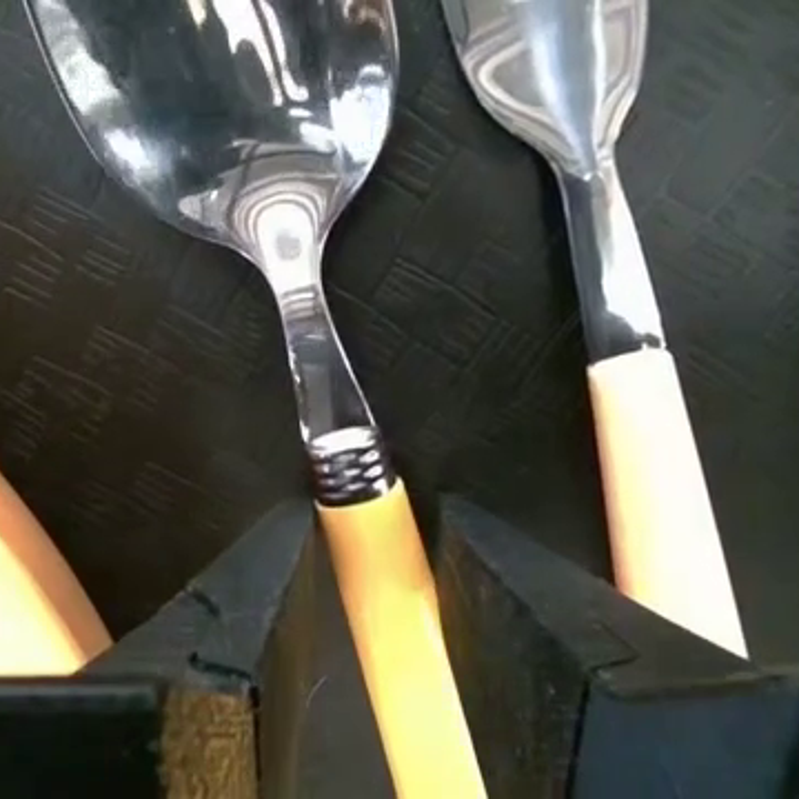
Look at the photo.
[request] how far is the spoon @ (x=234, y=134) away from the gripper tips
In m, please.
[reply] 0.059 m
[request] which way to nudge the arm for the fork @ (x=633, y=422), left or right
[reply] right
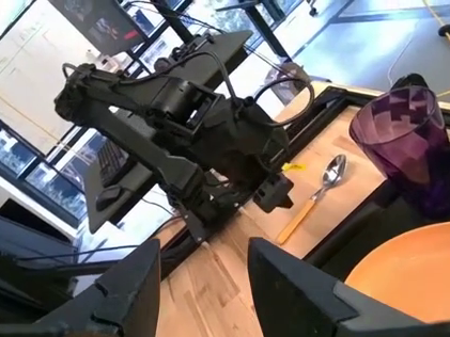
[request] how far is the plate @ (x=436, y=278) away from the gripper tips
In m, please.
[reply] 0.413 m
